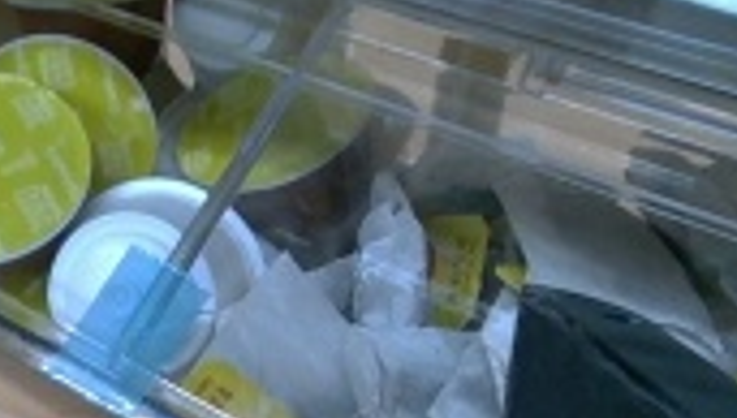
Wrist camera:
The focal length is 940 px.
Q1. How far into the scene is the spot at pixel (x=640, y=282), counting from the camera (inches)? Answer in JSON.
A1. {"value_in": 8.2}

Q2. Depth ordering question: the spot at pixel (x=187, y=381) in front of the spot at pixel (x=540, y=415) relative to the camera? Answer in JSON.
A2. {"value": false}

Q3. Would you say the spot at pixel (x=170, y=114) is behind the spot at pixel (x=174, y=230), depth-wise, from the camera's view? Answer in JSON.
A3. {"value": true}

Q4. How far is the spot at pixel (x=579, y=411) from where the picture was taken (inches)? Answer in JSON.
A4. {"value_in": 3.7}

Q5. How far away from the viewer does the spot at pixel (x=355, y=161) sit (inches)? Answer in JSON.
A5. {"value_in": 9.1}

